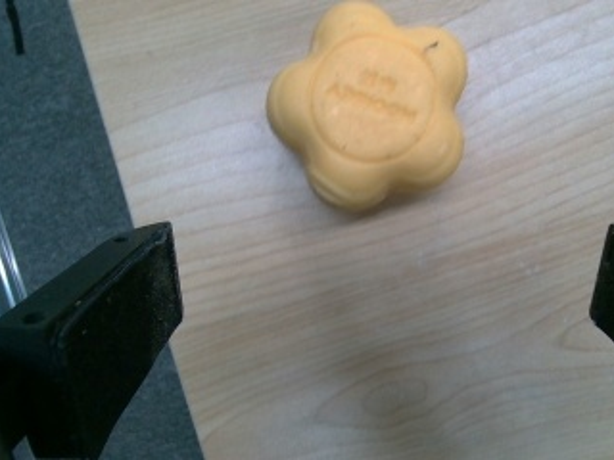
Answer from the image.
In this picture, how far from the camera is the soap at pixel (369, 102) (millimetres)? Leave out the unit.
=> 121
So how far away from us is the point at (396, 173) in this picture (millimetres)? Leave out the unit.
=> 123
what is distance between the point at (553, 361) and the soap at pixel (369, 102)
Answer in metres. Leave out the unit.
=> 0.119
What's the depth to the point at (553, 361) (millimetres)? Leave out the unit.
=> 150
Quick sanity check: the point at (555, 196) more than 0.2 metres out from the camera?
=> No
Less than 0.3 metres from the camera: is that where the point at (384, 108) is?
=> Yes
